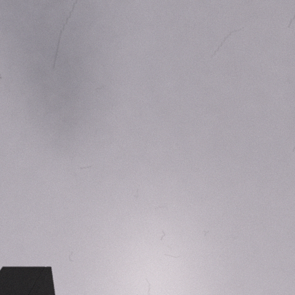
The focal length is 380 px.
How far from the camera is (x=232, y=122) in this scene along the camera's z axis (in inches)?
6.12

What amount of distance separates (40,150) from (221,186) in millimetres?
80

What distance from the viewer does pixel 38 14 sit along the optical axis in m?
0.15

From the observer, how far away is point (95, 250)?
0.594 feet

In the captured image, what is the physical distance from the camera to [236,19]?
0.14 metres

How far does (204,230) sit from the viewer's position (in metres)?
0.17

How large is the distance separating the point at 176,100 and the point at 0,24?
0.243 feet

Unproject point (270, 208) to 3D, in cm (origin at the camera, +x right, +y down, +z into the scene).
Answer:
(5.6, 2.8, 16.7)

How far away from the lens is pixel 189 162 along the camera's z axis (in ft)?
0.53

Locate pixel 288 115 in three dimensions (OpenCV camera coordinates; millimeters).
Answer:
(59, -13, 153)

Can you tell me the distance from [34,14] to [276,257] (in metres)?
0.15

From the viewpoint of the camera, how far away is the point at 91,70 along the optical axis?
0.503 feet

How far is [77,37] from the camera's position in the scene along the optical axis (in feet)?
0.49

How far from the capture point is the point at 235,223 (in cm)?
17.1

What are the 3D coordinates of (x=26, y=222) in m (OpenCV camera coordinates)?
(-0.055, 0.034, 0.179)

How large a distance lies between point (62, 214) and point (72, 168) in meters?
0.02
